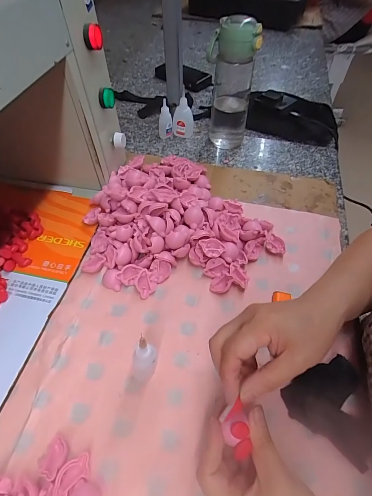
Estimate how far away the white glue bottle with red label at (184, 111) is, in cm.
60.6
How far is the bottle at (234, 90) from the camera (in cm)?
54.5
